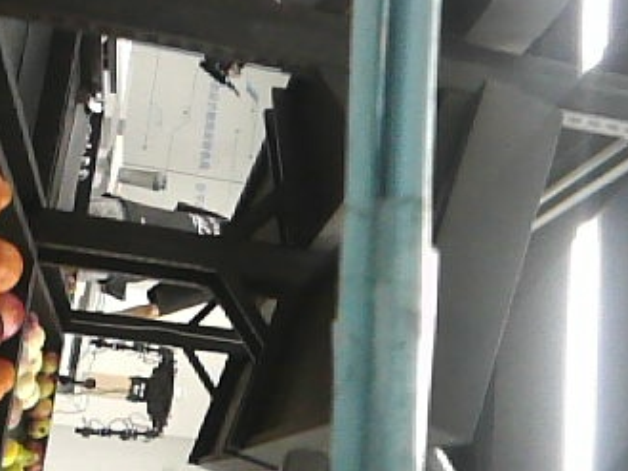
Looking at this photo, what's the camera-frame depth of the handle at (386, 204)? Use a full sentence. The handle at (386, 204) lies at roughly 9.1 cm from the camera.
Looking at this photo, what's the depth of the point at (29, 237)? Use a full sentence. The point at (29, 237) lies at roughly 195.5 cm from the camera.
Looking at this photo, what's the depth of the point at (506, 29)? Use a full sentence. The point at (506, 29) lies at roughly 117.0 cm from the camera.
